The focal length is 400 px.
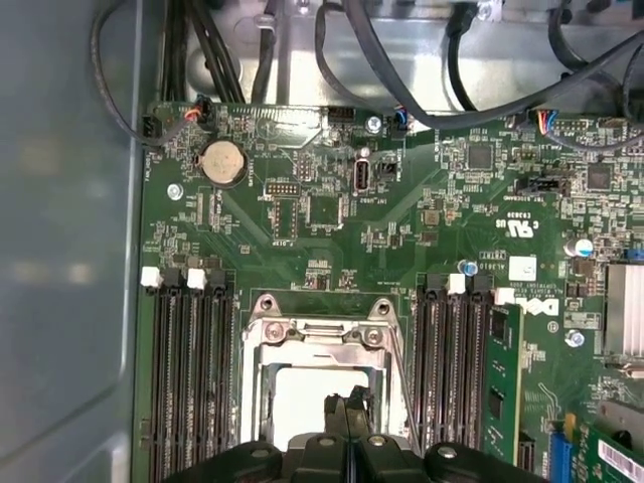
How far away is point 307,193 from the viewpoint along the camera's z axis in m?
0.194

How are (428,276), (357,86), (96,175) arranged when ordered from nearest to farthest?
1. (96,175)
2. (428,276)
3. (357,86)

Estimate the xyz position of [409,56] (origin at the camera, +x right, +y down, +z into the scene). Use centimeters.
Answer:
(4.6, -10.0, 20.7)

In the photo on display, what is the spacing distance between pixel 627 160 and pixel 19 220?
254 mm

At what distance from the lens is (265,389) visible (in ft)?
0.621

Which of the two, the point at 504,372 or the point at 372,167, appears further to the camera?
the point at 372,167

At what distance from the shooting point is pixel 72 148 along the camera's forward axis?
0.474 feet

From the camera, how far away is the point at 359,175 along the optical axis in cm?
18.2

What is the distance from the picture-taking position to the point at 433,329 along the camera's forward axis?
0.189 metres

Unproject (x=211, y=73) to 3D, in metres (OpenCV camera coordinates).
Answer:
(-0.056, -0.089, 0.205)

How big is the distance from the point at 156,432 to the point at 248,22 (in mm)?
214

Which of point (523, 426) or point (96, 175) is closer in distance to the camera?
point (96, 175)

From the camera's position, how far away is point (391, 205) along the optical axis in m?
0.193

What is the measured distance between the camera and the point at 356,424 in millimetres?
132

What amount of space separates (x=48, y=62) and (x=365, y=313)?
15.8cm

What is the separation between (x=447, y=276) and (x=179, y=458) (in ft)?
0.506

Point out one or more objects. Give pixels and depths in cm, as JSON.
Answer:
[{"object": "cpu", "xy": [297, 404], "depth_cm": 18.4}, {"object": "expansion card", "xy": [500, 393], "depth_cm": 17.2}]

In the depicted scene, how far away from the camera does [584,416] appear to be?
179 mm
